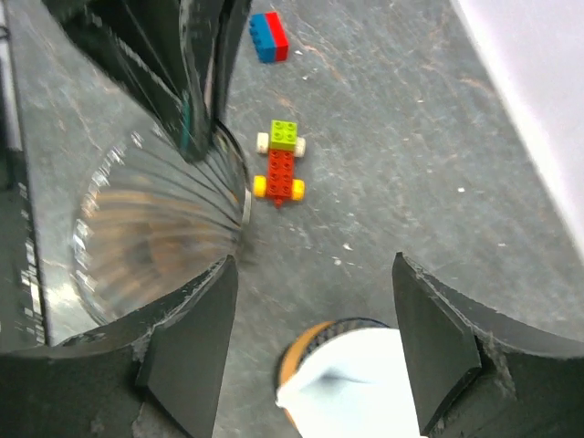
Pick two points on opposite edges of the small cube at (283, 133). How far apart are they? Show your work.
Actual size ≈ 3.8 cm
Edges: (281, 150), (285, 121)
Apparent size = √((285 − 281)² + (150 − 121)²) = 29 px
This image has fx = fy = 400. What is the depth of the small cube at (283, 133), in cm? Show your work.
Distance = focal length × actual size / apparent size = 400 × 3.8 / 29 = 52.4 cm
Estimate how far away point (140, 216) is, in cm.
21.8
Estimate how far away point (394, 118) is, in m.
0.605
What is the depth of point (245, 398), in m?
0.436
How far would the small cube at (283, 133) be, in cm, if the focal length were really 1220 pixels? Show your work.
Distance = focal length × actual size / apparent size = 1220 × 3.8 / 29 = 159.9 cm
